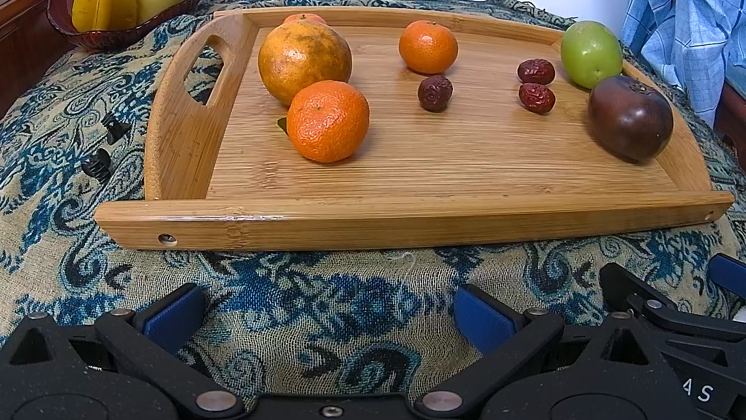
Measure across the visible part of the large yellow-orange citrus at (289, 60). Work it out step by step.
Actual size ≈ 5.0 cm
Edge pixels: (259, 72), (344, 39)
Apparent size = sqrt((344 - 259)^2 + (72 - 39)^2) = 91 px
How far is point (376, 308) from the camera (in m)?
0.146
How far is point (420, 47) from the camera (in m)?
0.242
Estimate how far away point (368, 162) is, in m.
0.191
